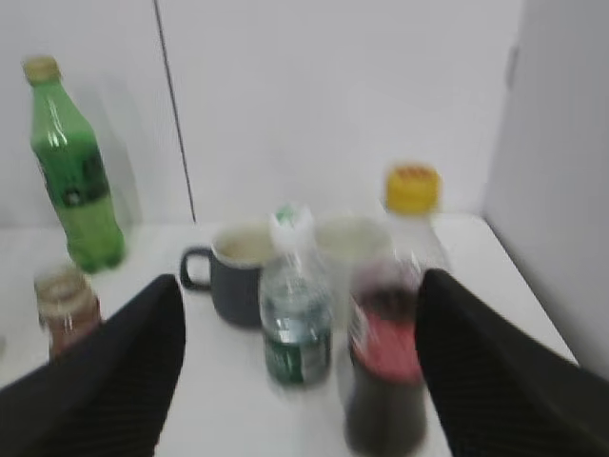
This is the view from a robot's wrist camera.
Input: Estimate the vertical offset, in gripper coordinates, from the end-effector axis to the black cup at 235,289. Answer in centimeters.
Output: Move the gripper 17.8 cm down.
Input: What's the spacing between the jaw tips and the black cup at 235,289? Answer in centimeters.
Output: Distance is 33.1 cm.
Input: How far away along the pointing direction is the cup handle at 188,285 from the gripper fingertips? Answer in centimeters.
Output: 34.1 cm more.
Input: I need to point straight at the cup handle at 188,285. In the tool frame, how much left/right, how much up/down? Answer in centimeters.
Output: Move 12.0 cm left and 21.6 cm down.
